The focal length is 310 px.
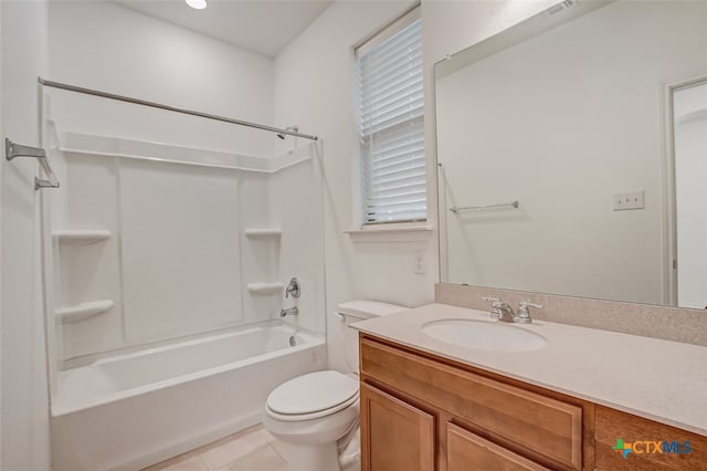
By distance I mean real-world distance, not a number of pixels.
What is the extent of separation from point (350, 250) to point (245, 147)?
60.5 inches

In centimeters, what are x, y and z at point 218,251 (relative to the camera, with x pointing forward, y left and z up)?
(272, 118, -14)

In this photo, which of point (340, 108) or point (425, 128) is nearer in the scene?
point (425, 128)

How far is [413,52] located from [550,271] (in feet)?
4.64

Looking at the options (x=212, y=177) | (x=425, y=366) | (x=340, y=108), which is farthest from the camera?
(x=212, y=177)

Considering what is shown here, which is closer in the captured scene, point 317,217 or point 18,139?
point 18,139

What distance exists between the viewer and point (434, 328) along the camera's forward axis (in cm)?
129

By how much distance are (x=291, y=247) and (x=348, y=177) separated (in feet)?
3.17

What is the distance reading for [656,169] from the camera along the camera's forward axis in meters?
1.01

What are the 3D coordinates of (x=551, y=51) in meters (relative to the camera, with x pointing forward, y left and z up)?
(1.25, -0.80, 0.74)

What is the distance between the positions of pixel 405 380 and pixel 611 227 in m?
0.90

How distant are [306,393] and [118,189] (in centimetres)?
202

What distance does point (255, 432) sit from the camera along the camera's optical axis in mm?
1987

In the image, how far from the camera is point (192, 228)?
2.61m

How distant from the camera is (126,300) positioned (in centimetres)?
228

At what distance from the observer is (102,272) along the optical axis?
220cm

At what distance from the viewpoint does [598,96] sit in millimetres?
1126

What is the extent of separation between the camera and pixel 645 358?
830 millimetres

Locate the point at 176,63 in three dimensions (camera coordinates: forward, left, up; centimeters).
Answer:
(256, 146, 141)

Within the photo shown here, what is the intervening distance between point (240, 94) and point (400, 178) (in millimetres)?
1902

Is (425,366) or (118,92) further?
(118,92)

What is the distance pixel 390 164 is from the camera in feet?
6.54

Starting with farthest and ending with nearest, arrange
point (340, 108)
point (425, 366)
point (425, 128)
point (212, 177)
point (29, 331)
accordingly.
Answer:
point (212, 177) → point (340, 108) → point (425, 128) → point (29, 331) → point (425, 366)
